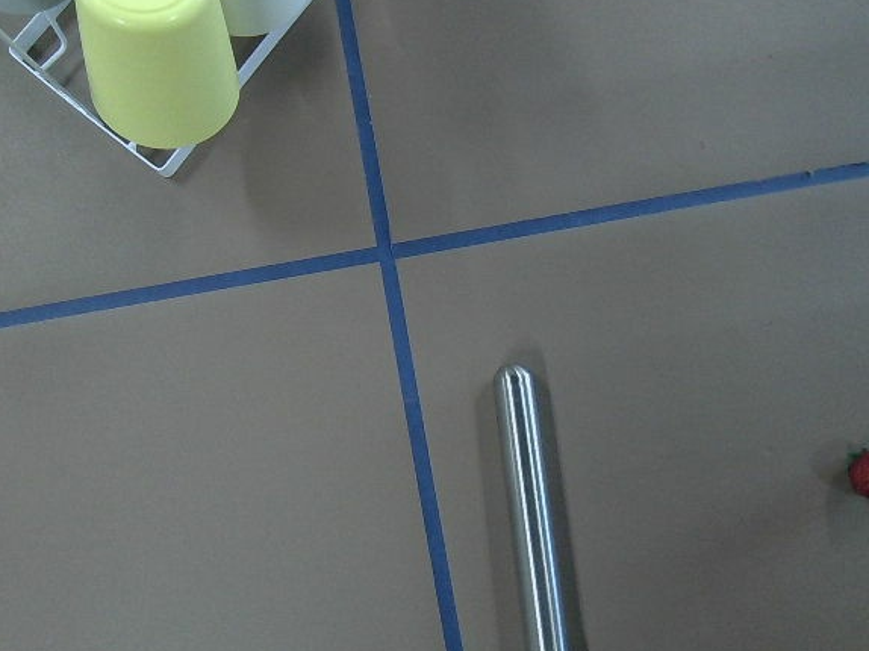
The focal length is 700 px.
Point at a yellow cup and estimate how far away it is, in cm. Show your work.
Pixel: (161, 67)
Edge pixels: (86, 70), (231, 46)
Span in pixels = √((231 - 86)² + (70 - 46)²) = 147 px
Physical span ≈ 6.8 cm
Distance from the camera = focal length · physical span / span in pixels = 700 · 6.8 / 147 = 32.4 cm
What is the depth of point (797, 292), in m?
0.426
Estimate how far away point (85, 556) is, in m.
0.429
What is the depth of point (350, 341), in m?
0.433
